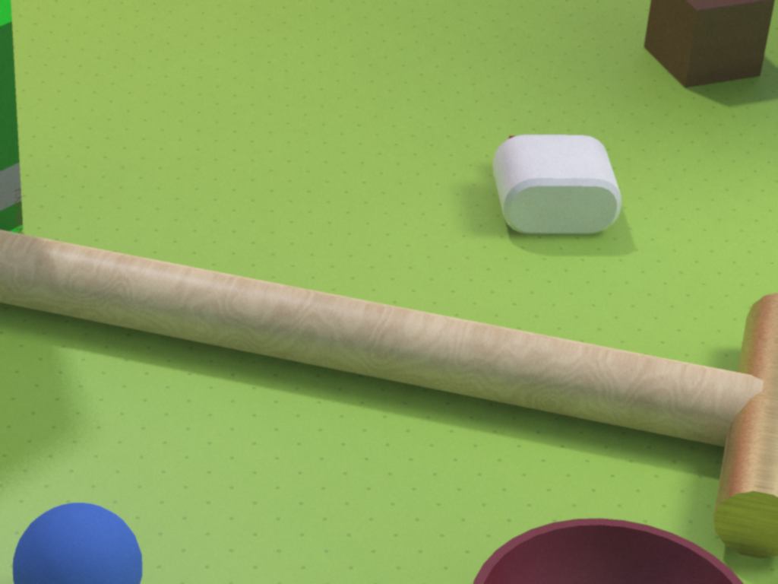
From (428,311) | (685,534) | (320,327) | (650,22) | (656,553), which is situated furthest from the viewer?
(650,22)

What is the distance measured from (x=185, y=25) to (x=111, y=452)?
0.29m

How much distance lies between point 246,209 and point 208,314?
97mm

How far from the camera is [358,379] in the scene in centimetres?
68.5

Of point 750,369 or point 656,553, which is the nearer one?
point 656,553

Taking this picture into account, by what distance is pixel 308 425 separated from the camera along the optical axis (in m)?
0.66

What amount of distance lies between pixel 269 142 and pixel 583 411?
20.9 cm

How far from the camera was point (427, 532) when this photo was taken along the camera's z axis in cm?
62.4

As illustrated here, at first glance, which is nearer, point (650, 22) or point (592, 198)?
point (592, 198)

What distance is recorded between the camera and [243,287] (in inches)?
26.81

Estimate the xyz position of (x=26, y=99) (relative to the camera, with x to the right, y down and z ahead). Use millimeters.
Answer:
(-149, -79, 823)

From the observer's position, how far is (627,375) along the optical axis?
65.7 centimetres

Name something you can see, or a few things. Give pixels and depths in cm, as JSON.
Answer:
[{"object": "plug", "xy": [556, 185], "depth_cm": 75.0}]

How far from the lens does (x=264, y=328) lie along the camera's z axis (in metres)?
0.68

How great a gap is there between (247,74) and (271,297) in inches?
7.81

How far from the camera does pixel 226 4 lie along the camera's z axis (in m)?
0.90

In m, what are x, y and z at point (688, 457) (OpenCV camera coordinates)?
(0.099, 0.055, 0.662)

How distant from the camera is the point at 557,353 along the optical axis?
2.173 feet
